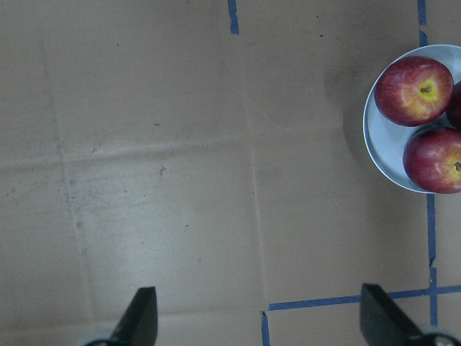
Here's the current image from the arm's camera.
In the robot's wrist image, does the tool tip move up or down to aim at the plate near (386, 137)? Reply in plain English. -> Up.
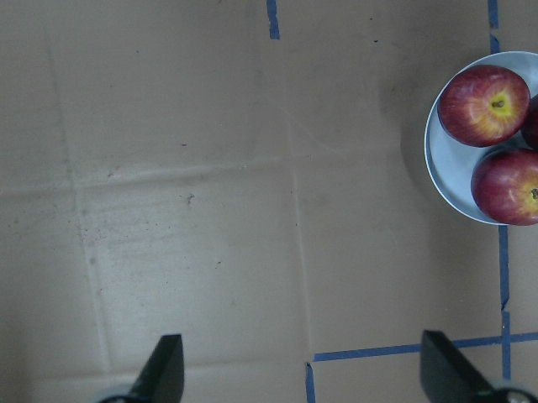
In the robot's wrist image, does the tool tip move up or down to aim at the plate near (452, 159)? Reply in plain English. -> Up.
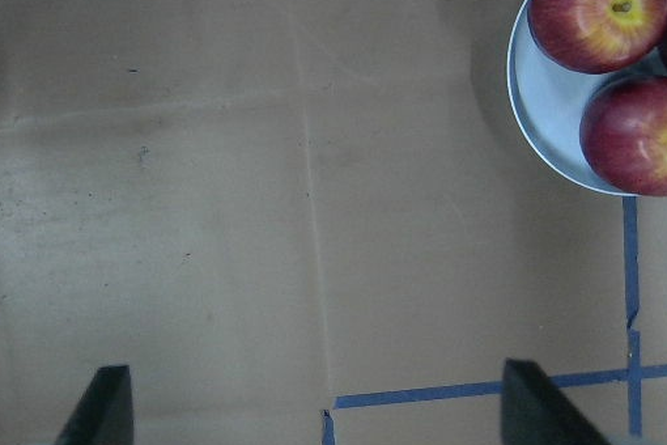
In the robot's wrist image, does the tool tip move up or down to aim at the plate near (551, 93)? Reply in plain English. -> Up.
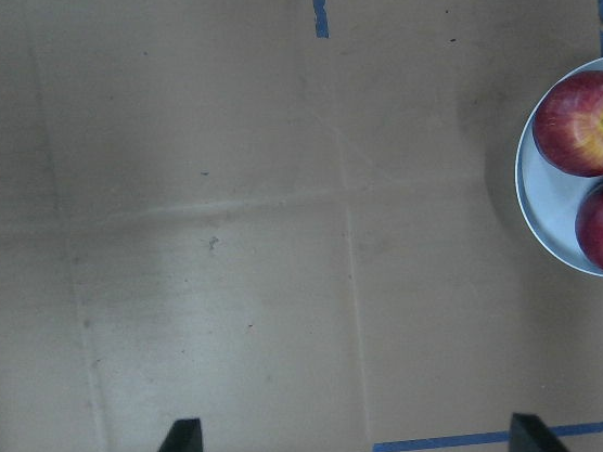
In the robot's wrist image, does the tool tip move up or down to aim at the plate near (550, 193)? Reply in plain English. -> Up.
